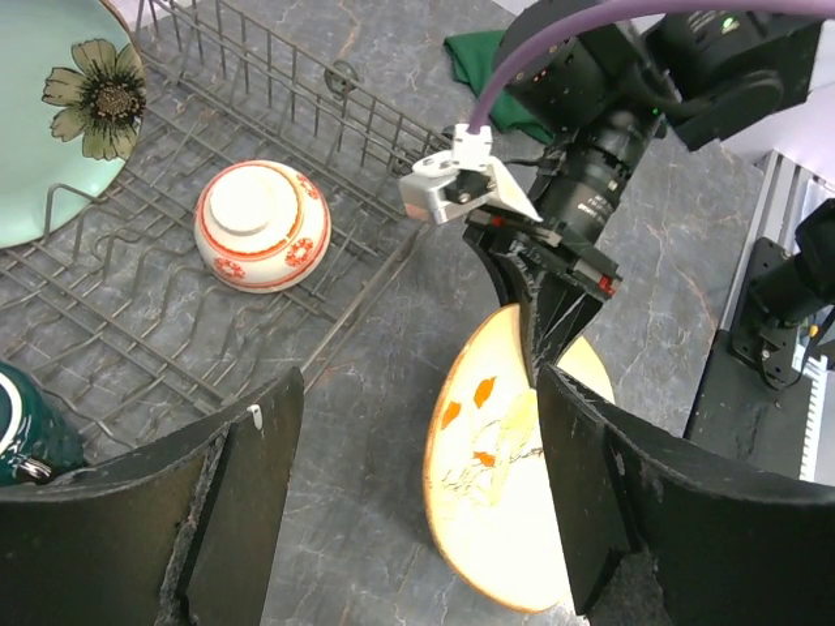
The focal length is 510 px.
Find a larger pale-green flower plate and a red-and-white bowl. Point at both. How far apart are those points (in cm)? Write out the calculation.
Larger pale-green flower plate: at (71, 71), depth ≈ 36.2 cm
Red-and-white bowl: at (262, 218), depth ≈ 38.6 cm
Difference in the image plane ≈ 16.6 cm
Depth difference = 38.6 − 36.2 = 2.4 cm
Straight-line distance = √(difference in the image plane² + depth difference²) = √(16.6² + 2.4²) = 16.8 cm
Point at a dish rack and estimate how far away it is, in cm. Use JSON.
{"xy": [118, 318], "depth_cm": 39.8}
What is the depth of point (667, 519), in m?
0.069
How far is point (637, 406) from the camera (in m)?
0.481
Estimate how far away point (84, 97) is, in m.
0.383
